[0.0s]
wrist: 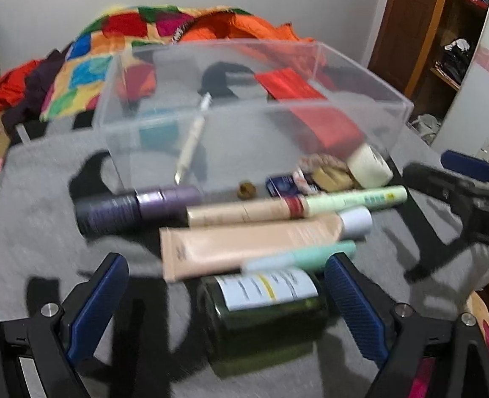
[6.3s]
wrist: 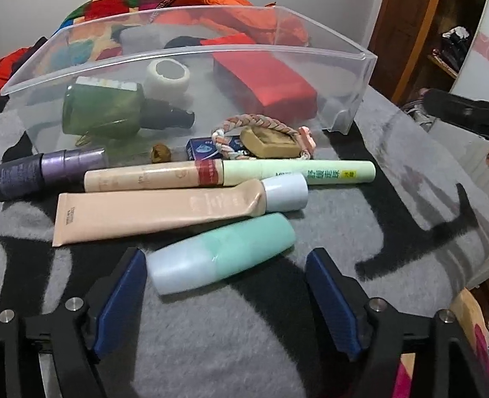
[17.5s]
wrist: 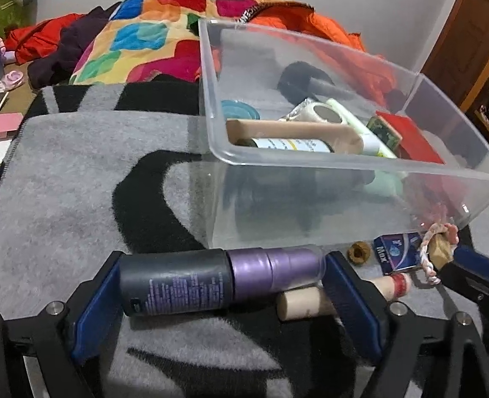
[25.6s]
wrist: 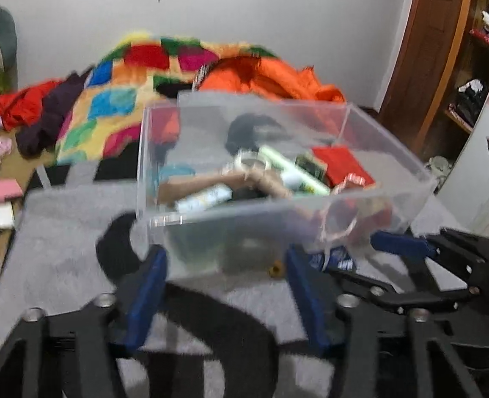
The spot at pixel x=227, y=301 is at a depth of 17.4 cm.
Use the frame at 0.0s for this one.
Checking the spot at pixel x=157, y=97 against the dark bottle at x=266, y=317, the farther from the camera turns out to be the spot at pixel x=157, y=97.
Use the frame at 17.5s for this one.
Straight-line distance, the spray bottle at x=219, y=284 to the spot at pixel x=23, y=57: 111.4 cm.
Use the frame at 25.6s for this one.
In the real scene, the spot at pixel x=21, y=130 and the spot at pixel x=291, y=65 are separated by 181.7 cm, point to point.
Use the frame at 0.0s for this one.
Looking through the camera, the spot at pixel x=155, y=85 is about 25.9 cm away.
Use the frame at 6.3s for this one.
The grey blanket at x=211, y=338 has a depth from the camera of 9.8 cm.
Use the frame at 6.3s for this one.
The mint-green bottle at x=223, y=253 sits 11.0 cm from the camera.
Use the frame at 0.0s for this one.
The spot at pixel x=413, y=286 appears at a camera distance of 15.3 cm.
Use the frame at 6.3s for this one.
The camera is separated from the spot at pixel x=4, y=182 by 11.0 cm.
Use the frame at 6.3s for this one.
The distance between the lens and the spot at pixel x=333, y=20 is 173.9 cm.
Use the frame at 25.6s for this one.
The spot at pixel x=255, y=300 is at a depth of 17.8 cm.
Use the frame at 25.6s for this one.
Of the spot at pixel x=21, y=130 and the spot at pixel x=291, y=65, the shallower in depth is the spot at pixel x=21, y=130.
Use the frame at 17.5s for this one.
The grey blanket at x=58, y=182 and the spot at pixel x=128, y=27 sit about 55.7 cm from each other.
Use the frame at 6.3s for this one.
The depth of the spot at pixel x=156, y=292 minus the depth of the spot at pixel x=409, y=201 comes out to -6.3 cm.
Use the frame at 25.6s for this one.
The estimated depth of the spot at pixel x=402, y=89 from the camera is 187.4 cm.
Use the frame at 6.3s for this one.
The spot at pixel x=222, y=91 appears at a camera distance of 15.0 cm.
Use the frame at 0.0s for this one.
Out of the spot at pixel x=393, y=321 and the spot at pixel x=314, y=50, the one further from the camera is the spot at pixel x=314, y=50.
